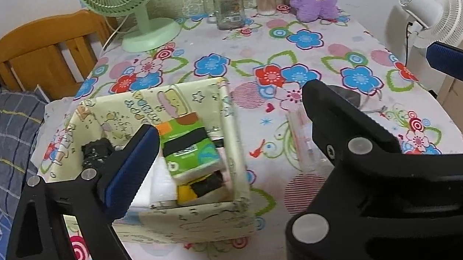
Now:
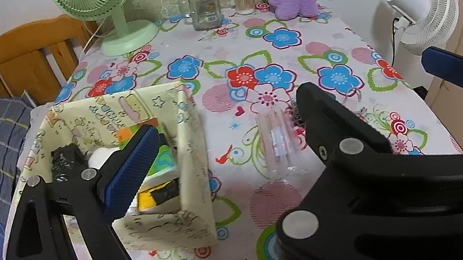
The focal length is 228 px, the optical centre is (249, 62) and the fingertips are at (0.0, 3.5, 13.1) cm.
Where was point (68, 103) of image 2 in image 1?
[98, 98]
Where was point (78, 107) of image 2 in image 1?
[112, 101]
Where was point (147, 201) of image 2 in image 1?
[188, 194]
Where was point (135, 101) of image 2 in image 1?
[174, 96]
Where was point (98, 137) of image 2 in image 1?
[130, 132]
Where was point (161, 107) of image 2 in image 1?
[200, 102]
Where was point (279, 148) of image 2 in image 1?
[311, 142]
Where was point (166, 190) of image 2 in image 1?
[206, 182]
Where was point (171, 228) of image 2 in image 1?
[225, 217]
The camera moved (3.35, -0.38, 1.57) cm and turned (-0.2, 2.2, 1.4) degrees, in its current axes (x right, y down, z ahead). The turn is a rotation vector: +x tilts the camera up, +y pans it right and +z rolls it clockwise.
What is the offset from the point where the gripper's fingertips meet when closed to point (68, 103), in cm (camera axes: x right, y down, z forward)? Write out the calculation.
Match in image 1: (98, 98)
Lens distortion: too large to triangulate
Depth by eye ≈ 21.1 cm
Right of the camera ≈ -22.5 cm
Down from the camera ≈ 5.1 cm
From the fingertips = (right, down, depth) − fingertips = (-22.5, 5.1, 21.1) − (0.0, 3.5, 13.1) = (-22.5, 1.6, 8.0) cm
Is that point where the fingertips would close? no
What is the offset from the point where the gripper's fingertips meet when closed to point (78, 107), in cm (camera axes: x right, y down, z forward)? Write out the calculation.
Match in image 1: (112, 101)
Lens distortion: too large to triangulate
Depth by eye ≈ 21.2 cm
Right of the camera ≈ -20.7 cm
Down from the camera ≈ 5.4 cm
From the fingertips = (right, down, depth) − fingertips = (-20.7, 5.4, 21.2) − (0.0, 3.5, 13.1) = (-20.7, 1.9, 8.1) cm
Is that point where the fingertips would close? no
